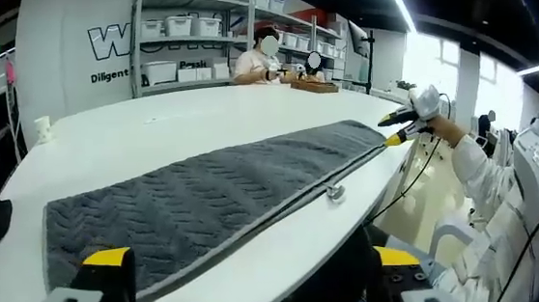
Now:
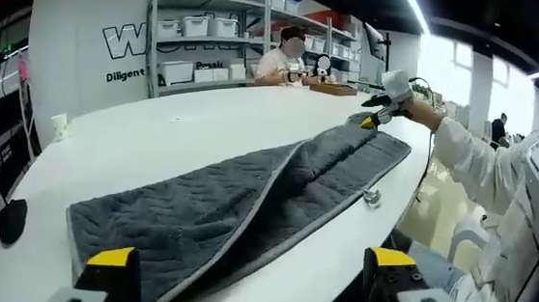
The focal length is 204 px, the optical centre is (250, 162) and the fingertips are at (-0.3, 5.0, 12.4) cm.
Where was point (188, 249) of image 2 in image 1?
[146, 240]
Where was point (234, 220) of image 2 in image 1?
[191, 214]
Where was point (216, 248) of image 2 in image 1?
[174, 240]
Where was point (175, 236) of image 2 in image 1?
[135, 230]
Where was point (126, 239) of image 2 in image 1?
[92, 232]
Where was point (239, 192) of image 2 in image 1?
[198, 189]
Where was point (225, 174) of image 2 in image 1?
[188, 171]
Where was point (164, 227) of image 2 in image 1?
[127, 221]
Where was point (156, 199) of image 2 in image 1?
[122, 196]
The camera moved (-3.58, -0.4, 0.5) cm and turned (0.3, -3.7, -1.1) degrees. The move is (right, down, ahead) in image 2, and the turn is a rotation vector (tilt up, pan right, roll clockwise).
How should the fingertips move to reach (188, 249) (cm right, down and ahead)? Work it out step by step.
Same point in image 1: (146, 240)
Lens distortion: too large to triangulate
Estimated depth ≈ 17.0 cm
Right of the camera ≈ -5.7 cm
Down from the camera ≈ 8.0 cm
From the fingertips = (right, down, depth) - fingertips = (-5.7, 8.0, 17.0) - (-0.3, 5.0, 12.4) = (-5.4, 3.0, 4.6) cm
Between the fingers? no
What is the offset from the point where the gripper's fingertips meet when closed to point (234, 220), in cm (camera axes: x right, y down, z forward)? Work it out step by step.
Same point in image 1: (191, 214)
Lens distortion: too large to triangulate
Estimated depth ≈ 20.4 cm
Right of the camera ≈ -1.7 cm
Down from the camera ≈ 6.0 cm
From the fingertips = (right, down, depth) - fingertips = (-1.7, 6.0, 20.4) - (-0.3, 5.0, 12.4) = (-1.4, 1.0, 8.0) cm
Between the fingers? no
